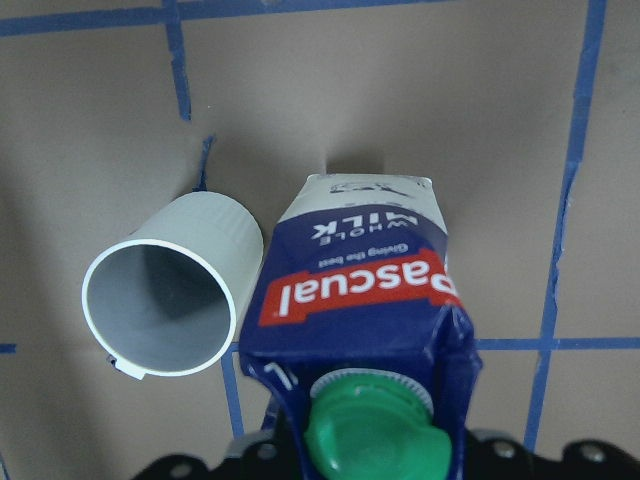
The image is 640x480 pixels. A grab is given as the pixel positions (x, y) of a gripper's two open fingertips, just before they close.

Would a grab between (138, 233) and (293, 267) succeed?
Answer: No

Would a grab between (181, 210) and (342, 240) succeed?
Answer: No

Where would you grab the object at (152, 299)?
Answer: [[102, 243], [257, 270]]

